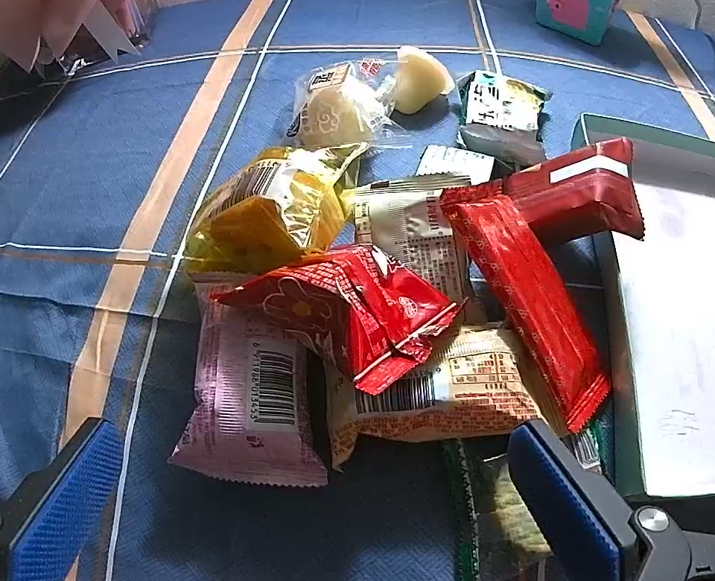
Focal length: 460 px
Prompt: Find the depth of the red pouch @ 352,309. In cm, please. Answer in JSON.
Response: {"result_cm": 15.6}

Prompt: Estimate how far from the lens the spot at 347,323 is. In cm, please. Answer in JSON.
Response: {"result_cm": 15.7}

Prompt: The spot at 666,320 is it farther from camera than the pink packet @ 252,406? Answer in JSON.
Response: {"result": true}

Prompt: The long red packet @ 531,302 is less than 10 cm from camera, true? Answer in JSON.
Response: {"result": false}

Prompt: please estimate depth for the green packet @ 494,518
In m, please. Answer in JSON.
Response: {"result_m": 0.167}

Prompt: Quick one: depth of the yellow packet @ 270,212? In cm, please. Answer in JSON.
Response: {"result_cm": 18.3}

